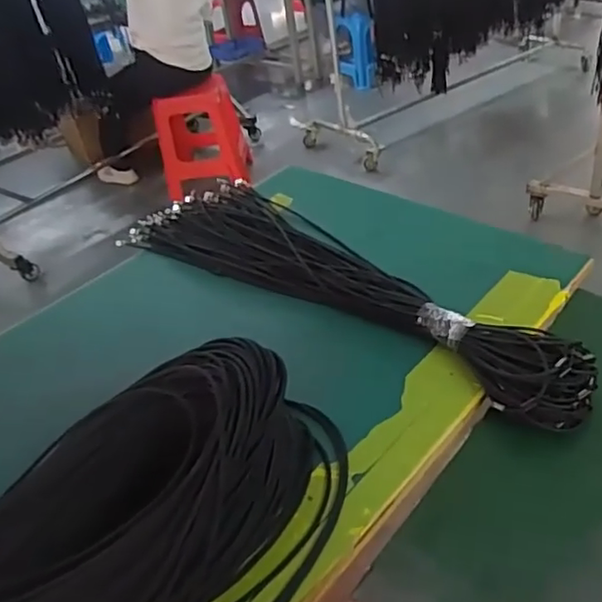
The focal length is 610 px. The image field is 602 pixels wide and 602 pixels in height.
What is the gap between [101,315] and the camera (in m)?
1.12

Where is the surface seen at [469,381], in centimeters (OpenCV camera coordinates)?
(19.1, 9.1, 66.5)

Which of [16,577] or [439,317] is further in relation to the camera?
[439,317]

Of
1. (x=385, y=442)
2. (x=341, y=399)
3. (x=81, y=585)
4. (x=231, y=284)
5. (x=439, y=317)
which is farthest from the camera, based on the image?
(x=231, y=284)

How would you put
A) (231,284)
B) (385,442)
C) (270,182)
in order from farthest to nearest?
(270,182)
(231,284)
(385,442)

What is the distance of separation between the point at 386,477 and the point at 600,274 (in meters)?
1.66

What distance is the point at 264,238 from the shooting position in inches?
35.98

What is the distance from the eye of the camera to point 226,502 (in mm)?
510

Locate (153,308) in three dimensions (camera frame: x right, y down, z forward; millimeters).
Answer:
(-257, 15, 1131)

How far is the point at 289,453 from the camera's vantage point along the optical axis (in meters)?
0.60

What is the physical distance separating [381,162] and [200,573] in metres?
2.46

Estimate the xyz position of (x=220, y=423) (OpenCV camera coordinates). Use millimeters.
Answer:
(-66, 105, 533)

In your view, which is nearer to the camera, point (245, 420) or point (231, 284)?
point (245, 420)

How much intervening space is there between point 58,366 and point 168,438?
1.936ft

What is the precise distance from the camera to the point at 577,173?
7.282 feet

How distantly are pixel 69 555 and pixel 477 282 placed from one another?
0.69 meters

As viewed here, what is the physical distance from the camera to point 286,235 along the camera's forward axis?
2.928 ft

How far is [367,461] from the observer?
0.61 m

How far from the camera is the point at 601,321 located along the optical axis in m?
0.66

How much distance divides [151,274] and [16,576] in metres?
0.62

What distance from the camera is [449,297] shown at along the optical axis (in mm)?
981
